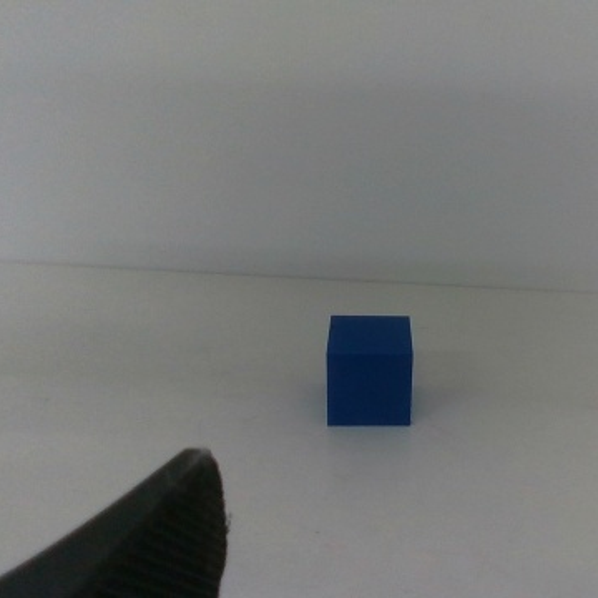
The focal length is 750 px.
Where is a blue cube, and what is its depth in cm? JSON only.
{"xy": [369, 343], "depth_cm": 44.1}
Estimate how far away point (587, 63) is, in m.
0.584
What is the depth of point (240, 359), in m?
0.527
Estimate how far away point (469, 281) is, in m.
0.665
